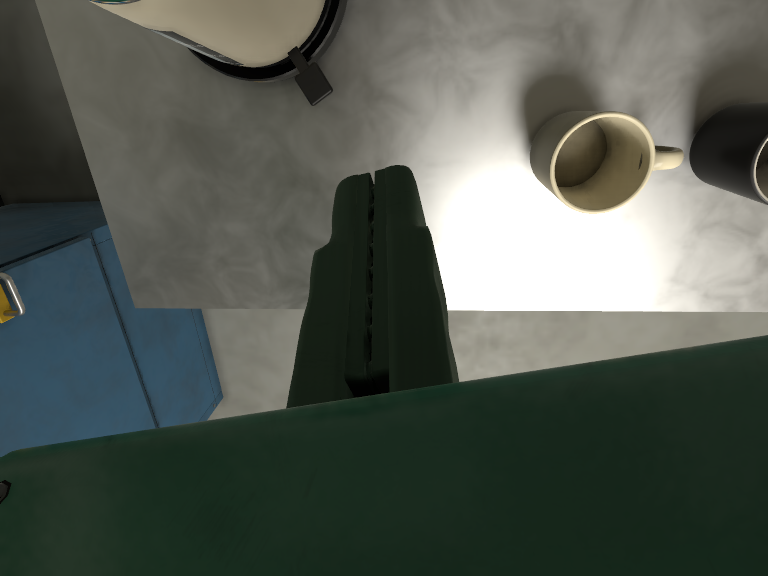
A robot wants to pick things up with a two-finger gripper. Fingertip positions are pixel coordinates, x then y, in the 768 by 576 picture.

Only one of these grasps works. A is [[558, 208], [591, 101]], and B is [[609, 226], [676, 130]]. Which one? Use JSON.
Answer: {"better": "A", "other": "slips"}

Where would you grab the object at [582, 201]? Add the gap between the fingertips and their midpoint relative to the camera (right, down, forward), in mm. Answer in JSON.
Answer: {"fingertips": [[545, 193], [592, 105]], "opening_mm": 90, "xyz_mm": [185, -137, 421]}

